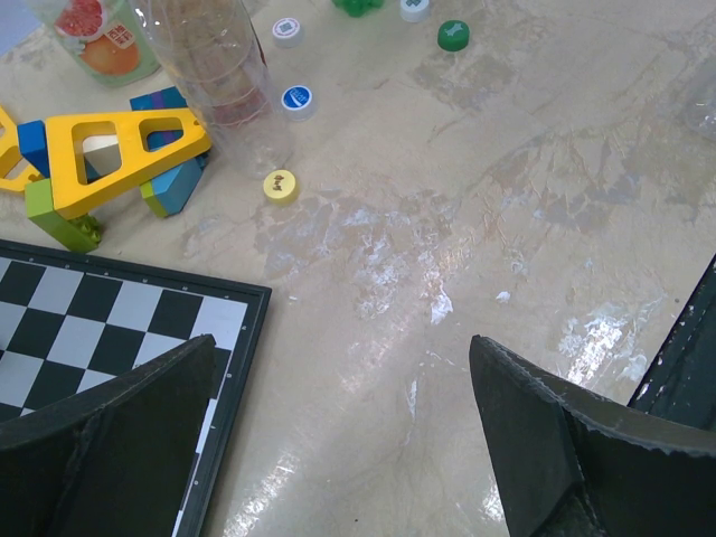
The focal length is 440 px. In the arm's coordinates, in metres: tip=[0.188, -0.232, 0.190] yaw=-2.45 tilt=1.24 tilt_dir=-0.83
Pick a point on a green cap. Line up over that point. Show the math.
Green cap: pixel (453, 34)
Where the gripper would land: (384, 402)
Error right in the image ~ 0.072 m
Error up in the image ~ 0.332 m
Image right, in the arm's axes = (cos(yaw), sin(yaw)) = (cos(-2.45), sin(-2.45)) = (-0.770, -0.638)
Image up, in the arm's axes = (-sin(yaw), cos(yaw)) = (0.638, -0.770)
Move = error right * image right + error up * image up = 0.072 * (-0.770, -0.638) + 0.332 * (0.638, -0.770) = (0.156, -0.302) m
New position = tip + move = (0.188, -0.232) + (0.156, -0.302) = (0.344, -0.534) m
Length of the move = sqrt(0.156**2 + (-0.302)**2) = 0.340 m
Already lined up (within 0.02 m)? 0.340 >= 0.02, so no
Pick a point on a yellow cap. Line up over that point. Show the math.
Yellow cap: pixel (280, 185)
Where the gripper would land: (384, 402)
Error right in the image ~ -0.086 m
Error up in the image ~ 0.177 m
Image right, in the arm's axes = (cos(yaw), sin(yaw)) = (cos(-2.45), sin(-2.45)) = (-0.770, -0.638)
Image up, in the arm's axes = (-sin(yaw), cos(yaw)) = (0.638, -0.770)
Move = error right * image right + error up * image up = -0.086 * (-0.770, -0.638) + 0.177 * (0.638, -0.770) = (0.179, -0.081) m
New position = tip + move = (0.188, -0.232) + (0.179, -0.081) = (0.367, -0.313) m
Length of the move = sqrt(0.179**2 + (-0.081)**2) = 0.196 m
Already lined up (within 0.02 m)? 0.196 >= 0.02, so no
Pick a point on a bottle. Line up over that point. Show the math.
Bottle: pixel (205, 44)
Where the gripper would land: (384, 402)
Error right in the image ~ -0.090 m
Error up in the image ~ 0.186 m
Image right, in the arm's axes = (cos(yaw), sin(yaw)) = (cos(-2.45), sin(-2.45)) = (-0.770, -0.638)
Image up, in the arm's axes = (-sin(yaw), cos(yaw)) = (0.638, -0.770)
Move = error right * image right + error up * image up = -0.090 * (-0.770, -0.638) + 0.186 * (0.638, -0.770) = (0.188, -0.086) m
New position = tip + move = (0.188, -0.232) + (0.188, -0.086) = (0.376, -0.318) m
Length of the move = sqrt(0.188**2 + (-0.086)**2) = 0.207 m
Already lined up (within 0.02 m)? 0.207 >= 0.02, so no
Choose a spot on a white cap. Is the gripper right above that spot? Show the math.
White cap: pixel (286, 28)
Where the gripper would land: (384, 402)
Error right in the image ~ -0.092 m
Error up in the image ~ 0.363 m
Image right, in the arm's axes = (cos(yaw), sin(yaw)) = (cos(-2.45), sin(-2.45)) = (-0.770, -0.638)
Image up, in the arm's axes = (-sin(yaw), cos(yaw)) = (0.638, -0.770)
Move = error right * image right + error up * image up = -0.092 * (-0.770, -0.638) + 0.363 * (0.638, -0.770) = (0.302, -0.221) m
New position = tip + move = (0.188, -0.232) + (0.302, -0.221) = (0.490, -0.453) m
Length of the move = sqrt(0.302**2 + (-0.221)**2) = 0.374 m
Lined up (within 0.02 m)? 0.374 >= 0.02, so no
